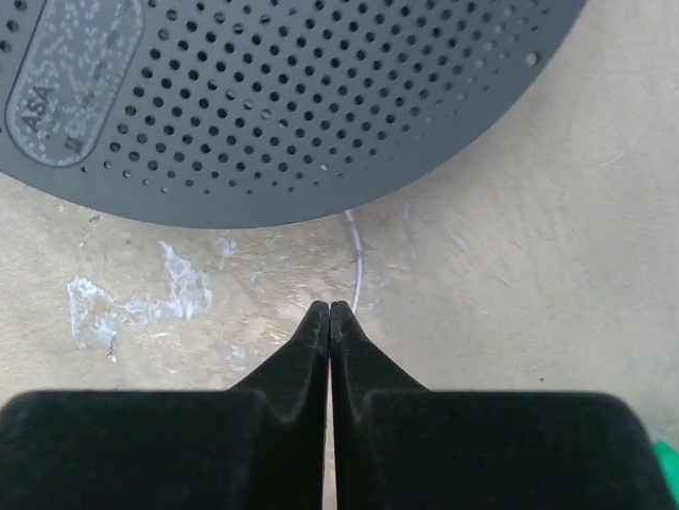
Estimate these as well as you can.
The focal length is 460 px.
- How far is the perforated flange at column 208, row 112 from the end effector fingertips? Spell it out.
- Three inches
